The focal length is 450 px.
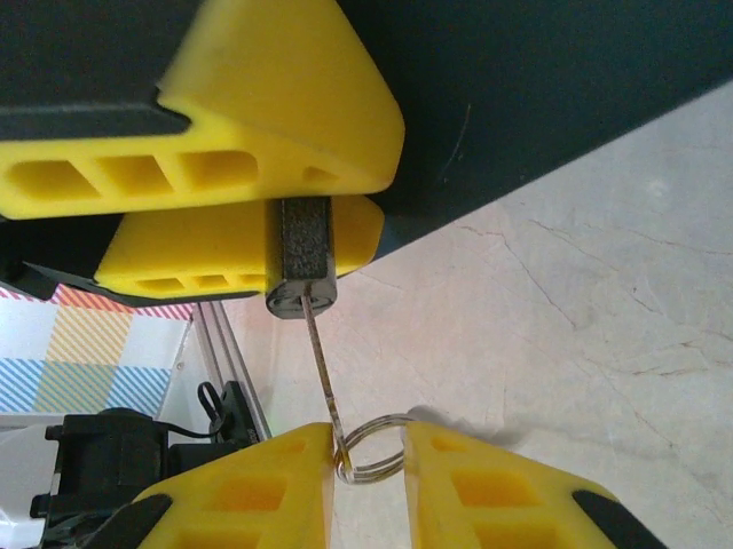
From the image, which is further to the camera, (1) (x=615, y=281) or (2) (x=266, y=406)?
(2) (x=266, y=406)

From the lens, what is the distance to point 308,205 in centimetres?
7.8

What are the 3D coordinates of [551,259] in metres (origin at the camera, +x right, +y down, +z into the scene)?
(0.082, -0.007, 0.194)

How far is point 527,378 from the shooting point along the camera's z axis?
0.192 meters

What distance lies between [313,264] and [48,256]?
0.062 meters

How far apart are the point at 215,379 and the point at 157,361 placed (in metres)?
0.194

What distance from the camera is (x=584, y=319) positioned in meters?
0.177

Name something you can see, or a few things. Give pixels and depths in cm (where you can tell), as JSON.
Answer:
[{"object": "key", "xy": [321, 372]}, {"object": "padlock", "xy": [301, 257], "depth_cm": 7.7}]

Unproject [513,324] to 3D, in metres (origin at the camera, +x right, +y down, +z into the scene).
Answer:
(0.069, 0.022, 0.203)

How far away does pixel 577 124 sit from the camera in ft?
0.217

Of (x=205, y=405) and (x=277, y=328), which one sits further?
(x=205, y=405)

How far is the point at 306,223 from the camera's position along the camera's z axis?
0.078 m

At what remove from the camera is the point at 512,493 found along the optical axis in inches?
2.75

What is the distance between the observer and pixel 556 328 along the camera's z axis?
0.186 metres

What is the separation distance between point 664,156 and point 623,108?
0.422ft

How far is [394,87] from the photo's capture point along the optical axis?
8.5cm

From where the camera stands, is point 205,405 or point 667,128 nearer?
point 667,128
